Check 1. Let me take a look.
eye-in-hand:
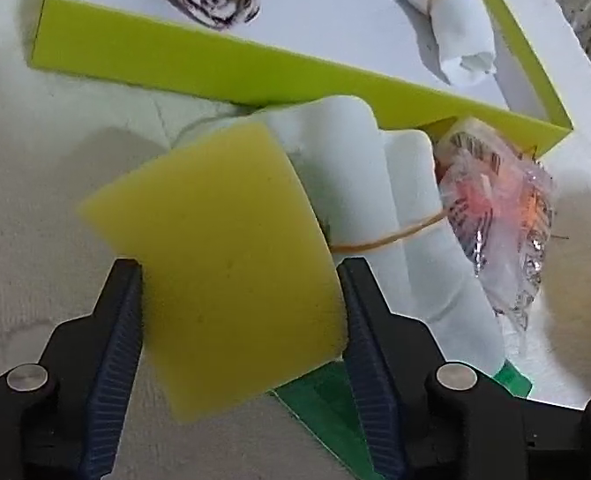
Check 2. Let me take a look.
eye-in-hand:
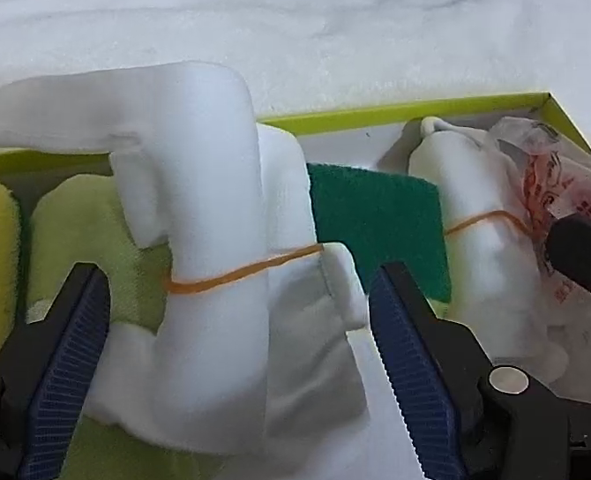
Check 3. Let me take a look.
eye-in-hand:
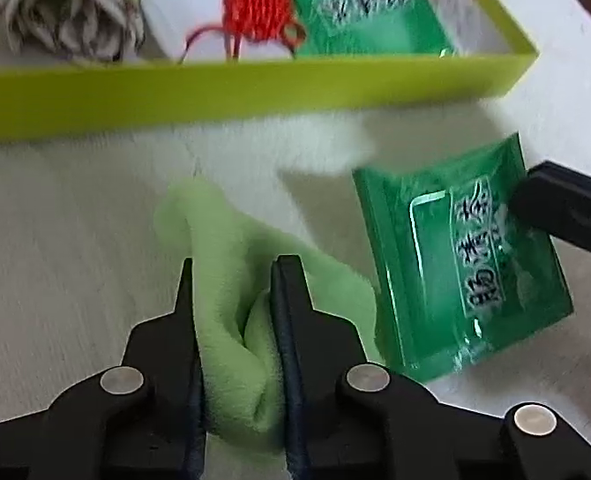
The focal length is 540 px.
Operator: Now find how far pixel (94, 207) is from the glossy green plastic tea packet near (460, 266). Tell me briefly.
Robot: Looks like 12.0 centimeters.
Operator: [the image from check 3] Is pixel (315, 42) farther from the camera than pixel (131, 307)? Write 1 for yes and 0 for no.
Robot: 1
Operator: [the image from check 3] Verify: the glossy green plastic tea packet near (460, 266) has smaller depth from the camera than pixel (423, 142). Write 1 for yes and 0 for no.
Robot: 1
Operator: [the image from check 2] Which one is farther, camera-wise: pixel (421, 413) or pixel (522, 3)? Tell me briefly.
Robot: It's pixel (522, 3).
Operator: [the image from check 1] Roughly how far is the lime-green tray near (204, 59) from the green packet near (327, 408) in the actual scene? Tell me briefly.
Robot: About 12.6 centimeters, straight-line.
